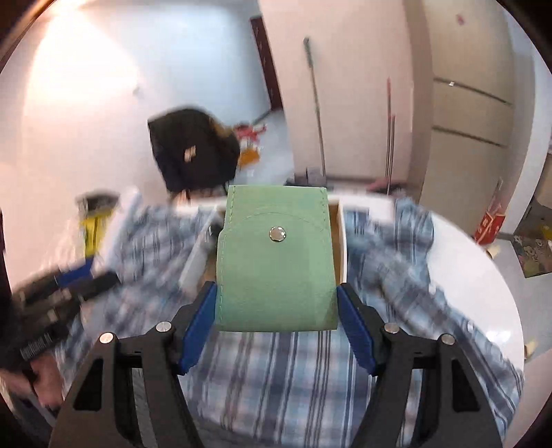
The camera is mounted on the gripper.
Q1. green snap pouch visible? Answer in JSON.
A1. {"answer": true}

